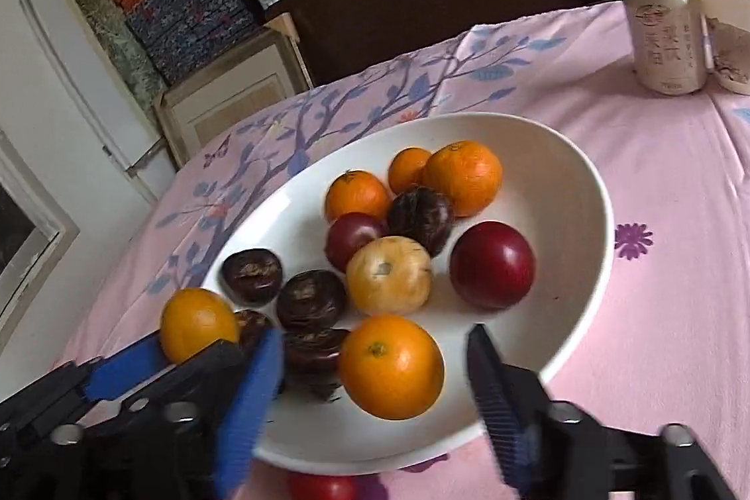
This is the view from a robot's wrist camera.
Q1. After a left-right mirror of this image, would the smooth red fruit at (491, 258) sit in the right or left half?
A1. left

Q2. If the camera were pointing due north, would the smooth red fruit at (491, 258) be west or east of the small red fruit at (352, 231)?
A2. east

